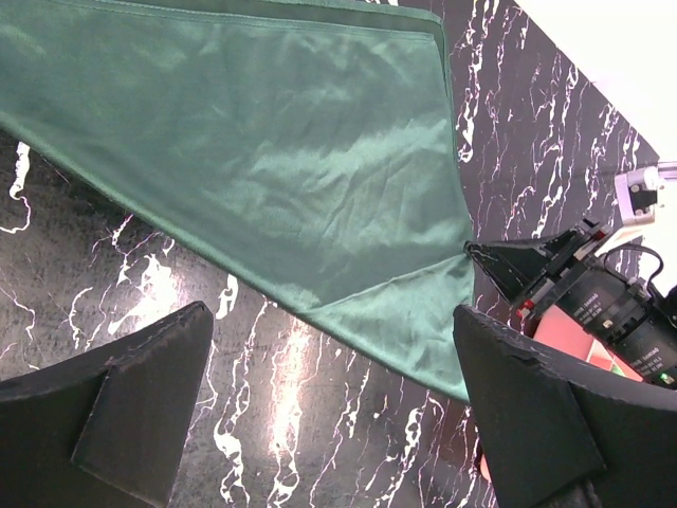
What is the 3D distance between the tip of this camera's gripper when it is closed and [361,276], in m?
0.242

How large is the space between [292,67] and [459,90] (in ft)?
0.691

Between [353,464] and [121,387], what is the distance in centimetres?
37.9

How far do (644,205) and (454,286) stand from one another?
20.2 centimetres

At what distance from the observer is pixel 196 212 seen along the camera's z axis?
29.4 centimetres

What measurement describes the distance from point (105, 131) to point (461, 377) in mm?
431

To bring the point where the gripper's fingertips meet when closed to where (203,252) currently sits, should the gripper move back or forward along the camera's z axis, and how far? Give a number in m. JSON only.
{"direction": "forward", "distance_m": 0.155}

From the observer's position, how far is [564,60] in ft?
1.887

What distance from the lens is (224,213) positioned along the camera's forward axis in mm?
308

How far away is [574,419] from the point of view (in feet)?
0.247

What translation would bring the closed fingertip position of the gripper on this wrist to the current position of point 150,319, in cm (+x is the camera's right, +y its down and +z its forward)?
(-13.1, 2.4, 14.0)

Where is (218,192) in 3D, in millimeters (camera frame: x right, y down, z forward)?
(-90, -49, 304)

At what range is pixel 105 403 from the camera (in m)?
0.078

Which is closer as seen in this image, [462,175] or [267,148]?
[267,148]

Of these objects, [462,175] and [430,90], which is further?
[462,175]

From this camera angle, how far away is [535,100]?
54.2cm

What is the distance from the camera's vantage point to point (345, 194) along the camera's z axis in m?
0.373

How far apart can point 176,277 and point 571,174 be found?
22.91 inches

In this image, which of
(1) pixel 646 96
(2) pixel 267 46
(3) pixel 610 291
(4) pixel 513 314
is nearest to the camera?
(2) pixel 267 46

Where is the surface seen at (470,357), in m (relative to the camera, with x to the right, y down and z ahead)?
(0.041, 0.032, 0.131)

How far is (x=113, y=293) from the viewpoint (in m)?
0.274

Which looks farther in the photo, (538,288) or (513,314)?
(513,314)

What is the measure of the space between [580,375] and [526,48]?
1.830ft

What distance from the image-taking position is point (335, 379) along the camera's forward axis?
0.389m

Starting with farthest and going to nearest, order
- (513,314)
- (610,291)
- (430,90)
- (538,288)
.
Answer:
(513,314) > (430,90) > (538,288) > (610,291)

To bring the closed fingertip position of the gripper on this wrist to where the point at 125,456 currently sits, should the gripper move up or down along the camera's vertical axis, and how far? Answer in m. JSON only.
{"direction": "down", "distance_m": 0.023}

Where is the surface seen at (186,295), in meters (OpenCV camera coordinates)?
(-0.112, 0.028, 0.302)
